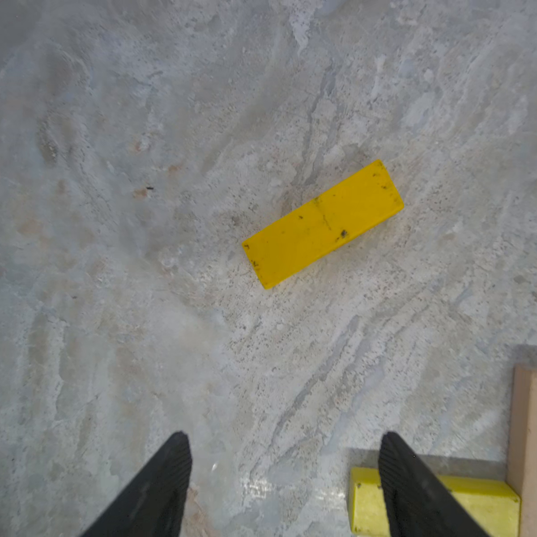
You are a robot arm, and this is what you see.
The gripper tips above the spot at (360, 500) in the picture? yes
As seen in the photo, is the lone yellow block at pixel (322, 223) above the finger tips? yes
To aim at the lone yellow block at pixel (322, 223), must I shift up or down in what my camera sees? up
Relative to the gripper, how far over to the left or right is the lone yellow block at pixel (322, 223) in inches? 0.8 to the right
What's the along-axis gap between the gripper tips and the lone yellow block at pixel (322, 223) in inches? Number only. 3.9
